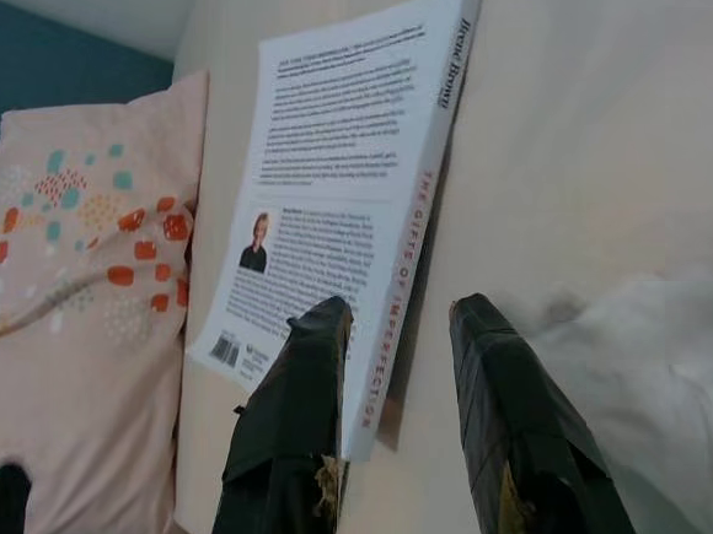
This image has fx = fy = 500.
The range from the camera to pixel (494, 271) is 0.163 meters.
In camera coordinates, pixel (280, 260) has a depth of 0.249 meters.
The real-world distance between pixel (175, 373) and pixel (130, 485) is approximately 0.128 meters.
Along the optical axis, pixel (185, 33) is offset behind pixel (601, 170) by 0.785 meters.
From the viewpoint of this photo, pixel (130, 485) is 0.554 meters away.
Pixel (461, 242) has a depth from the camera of 0.179 meters.
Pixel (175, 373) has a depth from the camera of 0.599 meters.
